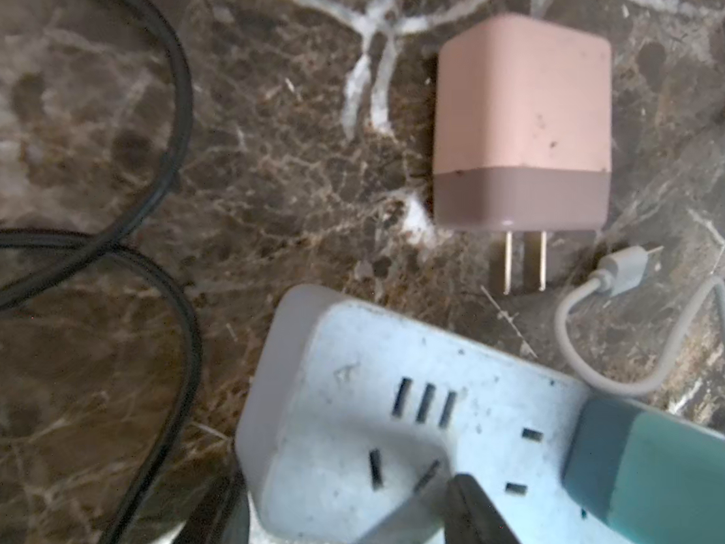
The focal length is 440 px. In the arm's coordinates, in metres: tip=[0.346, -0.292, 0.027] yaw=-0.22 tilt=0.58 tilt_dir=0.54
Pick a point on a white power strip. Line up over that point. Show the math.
White power strip: at (384, 405)
Where the gripper would land: (341, 499)
Error right in the image ~ 0.005 m
Error up in the image ~ 0.023 m
Image right, in the arm's axes = (cos(yaw), sin(yaw)) = (cos(-0.22), sin(-0.22)) = (0.976, -0.218)
Image up, in the arm's axes = (-sin(yaw), cos(yaw)) = (0.218, 0.976)
Move = error right * image right + error up * image up = 0.005 * (0.976, -0.218) + 0.023 * (0.218, 0.976) = (0.010, 0.021) m
New position = tip + move = (0.346, -0.292) + (0.010, 0.021) = (0.356, -0.271) m
Distance to move = sqrt(0.010**2 + 0.021**2) = 0.023 m
Lined up to begin with (within 0.02 m)? 0.023 >= 0.02, so no
